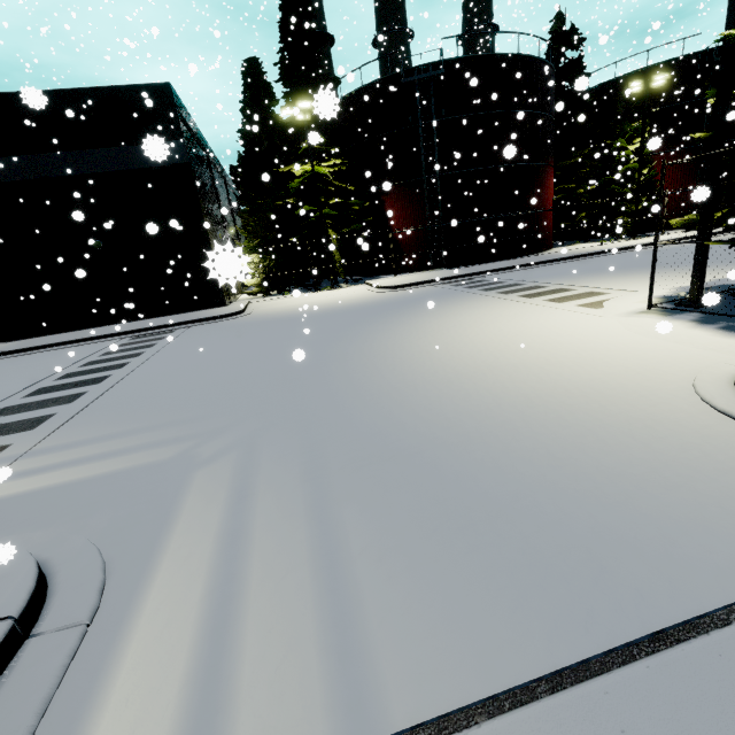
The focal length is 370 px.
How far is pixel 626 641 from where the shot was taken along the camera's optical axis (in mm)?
2184

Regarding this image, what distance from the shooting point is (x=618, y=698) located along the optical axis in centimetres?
197

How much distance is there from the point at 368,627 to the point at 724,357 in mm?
6797

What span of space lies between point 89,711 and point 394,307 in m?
13.4

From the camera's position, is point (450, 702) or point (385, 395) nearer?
point (450, 702)

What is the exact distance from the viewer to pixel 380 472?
414 centimetres

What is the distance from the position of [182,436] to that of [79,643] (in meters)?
3.40

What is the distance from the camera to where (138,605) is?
2.90m

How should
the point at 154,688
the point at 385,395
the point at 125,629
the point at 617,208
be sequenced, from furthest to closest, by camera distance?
1. the point at 617,208
2. the point at 385,395
3. the point at 125,629
4. the point at 154,688

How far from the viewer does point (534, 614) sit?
2408 millimetres

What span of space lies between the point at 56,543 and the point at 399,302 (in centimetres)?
1340

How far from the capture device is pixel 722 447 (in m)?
3.74

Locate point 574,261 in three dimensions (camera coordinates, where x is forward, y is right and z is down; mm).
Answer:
(20703, 11678, -5984)

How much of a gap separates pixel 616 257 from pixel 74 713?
24.3 meters

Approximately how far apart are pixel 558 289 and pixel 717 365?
8.51 m

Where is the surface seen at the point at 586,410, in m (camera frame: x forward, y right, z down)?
(4.81, 2.86, 0.56)

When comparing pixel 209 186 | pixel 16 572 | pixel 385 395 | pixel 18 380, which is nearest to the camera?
pixel 16 572

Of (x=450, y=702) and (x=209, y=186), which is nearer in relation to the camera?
(x=450, y=702)

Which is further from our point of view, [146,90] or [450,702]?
[146,90]

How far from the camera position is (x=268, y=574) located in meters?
3.02

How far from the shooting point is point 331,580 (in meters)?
2.88

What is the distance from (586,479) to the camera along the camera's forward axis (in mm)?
3562

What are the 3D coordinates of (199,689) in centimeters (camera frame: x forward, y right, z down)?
(226, -104, 198)
